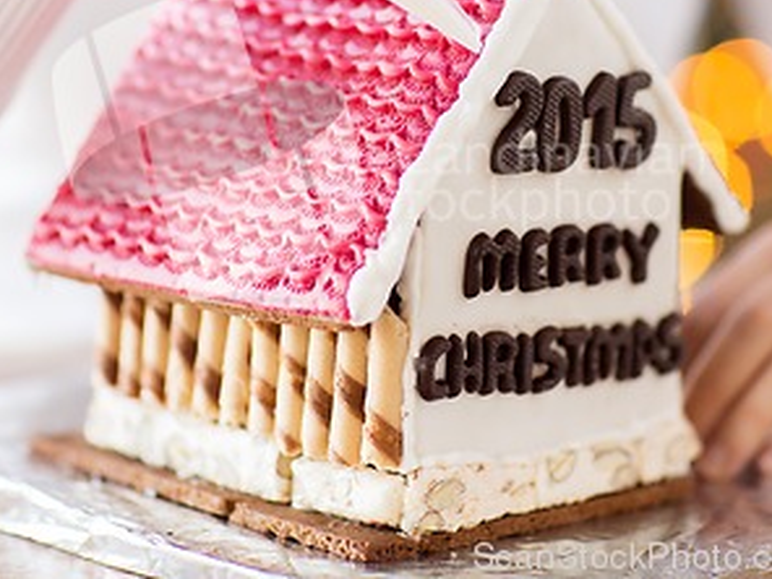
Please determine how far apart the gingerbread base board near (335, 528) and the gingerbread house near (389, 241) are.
They're about 9.5 centimetres apart.

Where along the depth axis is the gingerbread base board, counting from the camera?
Its depth is about 85.9 centimetres.

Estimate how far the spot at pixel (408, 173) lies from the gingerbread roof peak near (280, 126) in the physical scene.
I get 6.5 centimetres.

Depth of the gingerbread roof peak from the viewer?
Close to 88.9 centimetres.

